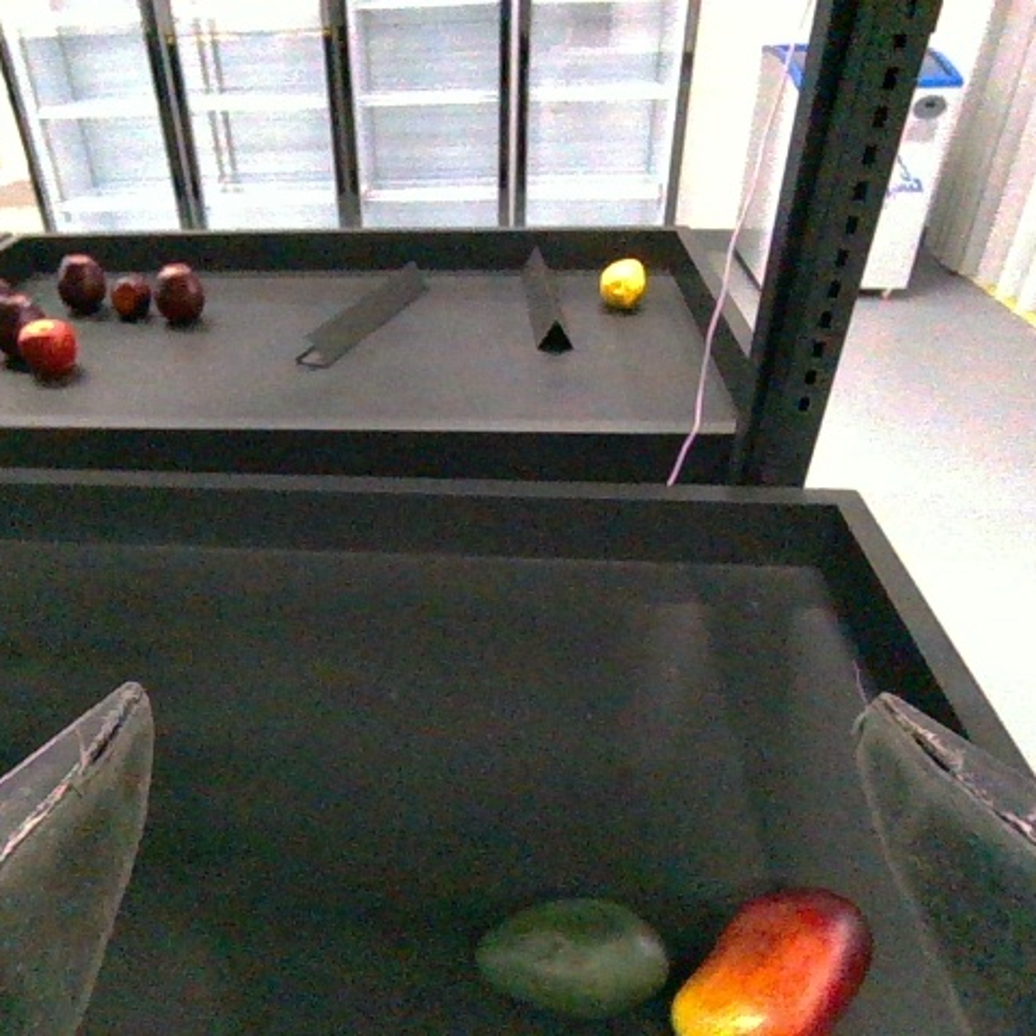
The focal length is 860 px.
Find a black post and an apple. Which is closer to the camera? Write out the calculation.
Black post: pixel (868, 48), depth ≈ 58.8 cm
Apple: pixel (178, 281), depth ≈ 134.1 cm
Comparison: 58.8 < 134.1
Answer: black post
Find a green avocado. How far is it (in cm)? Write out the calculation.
Location: (579, 959)
Edges: (478, 959), (665, 959)
Span in pixels = 665 − 478 = 187 px
Physical span ≈ 9.9 cm
Distance from the camera = focal length × physical span ÷ span in pixels = 860 × 9.9 ÷ 187 = 45.5 cm
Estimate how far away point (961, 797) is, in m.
0.082
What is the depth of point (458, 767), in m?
0.610
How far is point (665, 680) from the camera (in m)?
0.681
